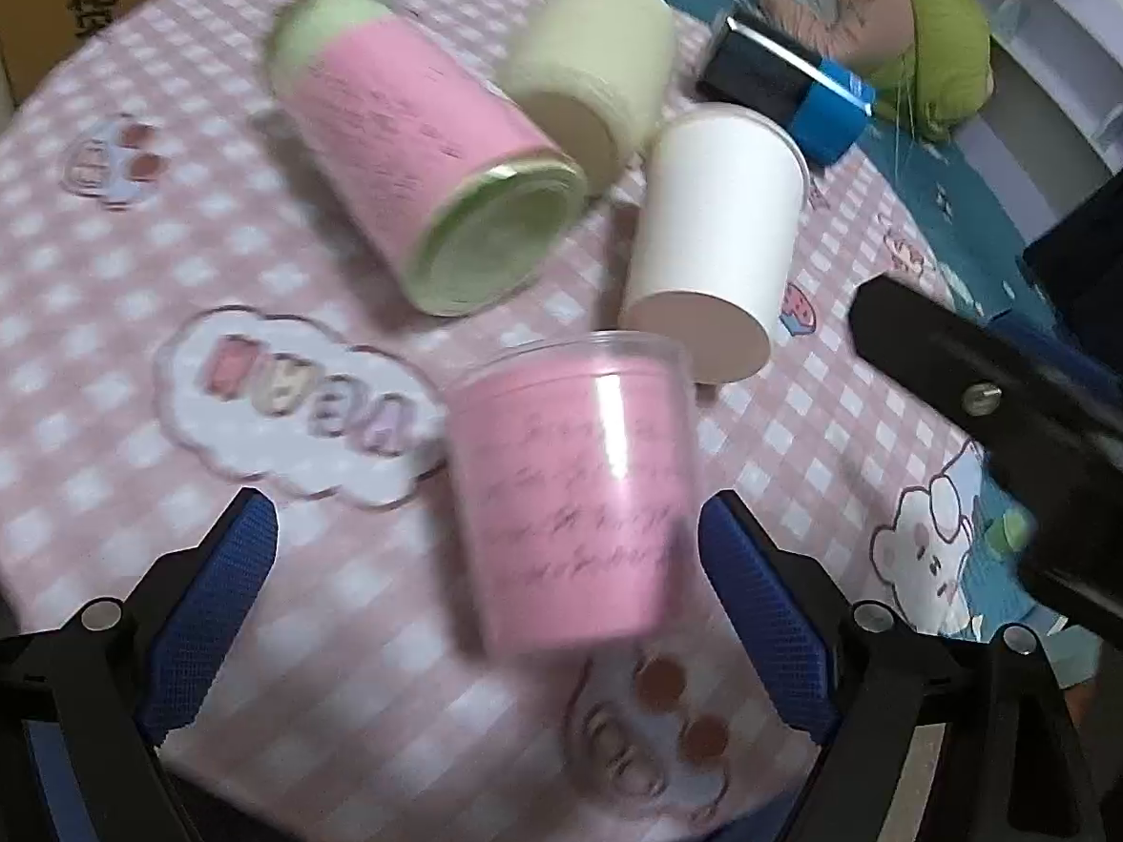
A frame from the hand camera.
Operator: Nearer to camera: the pink cup at 573,468, or the white paper cup at 727,184?
Robot: pink cup
Operator: How long would a straight line from the white paper cup at 727,184 to the pink cup at 573,468 be, in cm?
Robot: 12.5
Operator: How wide is the pink cup at 573,468, so I know how far to open the claw, in cm?
Robot: 5.6
